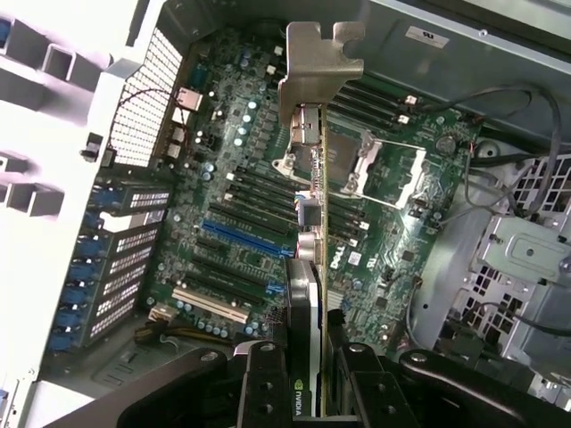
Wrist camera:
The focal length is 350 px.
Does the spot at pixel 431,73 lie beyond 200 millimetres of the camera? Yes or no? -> Yes
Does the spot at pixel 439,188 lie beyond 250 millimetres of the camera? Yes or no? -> Yes
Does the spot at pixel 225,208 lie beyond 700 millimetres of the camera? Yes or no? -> No
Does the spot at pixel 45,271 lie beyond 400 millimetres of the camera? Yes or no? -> No
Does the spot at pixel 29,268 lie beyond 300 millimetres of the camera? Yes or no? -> Yes
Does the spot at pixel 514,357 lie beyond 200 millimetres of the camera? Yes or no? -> Yes
